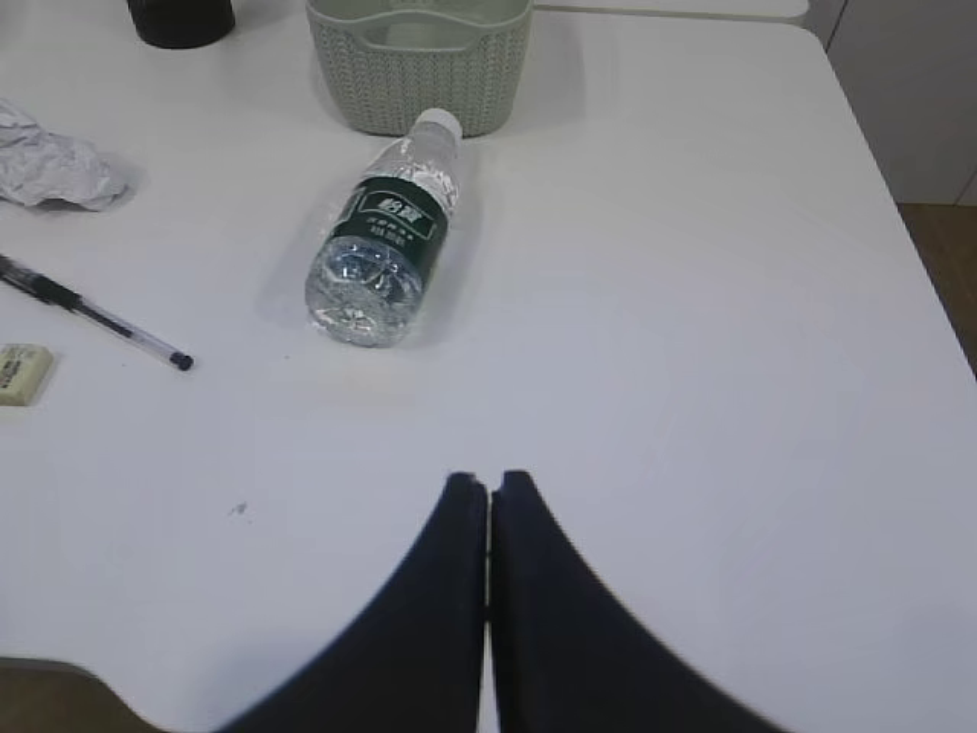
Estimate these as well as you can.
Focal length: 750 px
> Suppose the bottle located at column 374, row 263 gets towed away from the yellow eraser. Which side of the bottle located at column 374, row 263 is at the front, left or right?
Right.
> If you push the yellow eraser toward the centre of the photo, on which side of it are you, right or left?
Left.
